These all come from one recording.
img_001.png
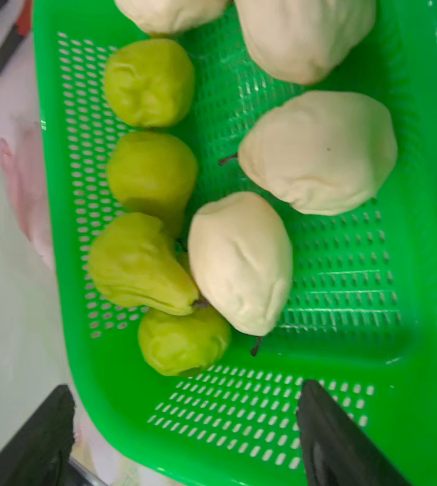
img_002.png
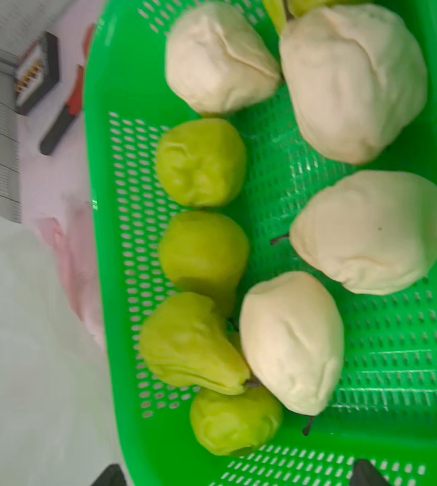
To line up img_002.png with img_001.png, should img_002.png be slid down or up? up
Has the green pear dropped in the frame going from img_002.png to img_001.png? no
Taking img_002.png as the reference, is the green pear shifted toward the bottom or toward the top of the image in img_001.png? toward the top
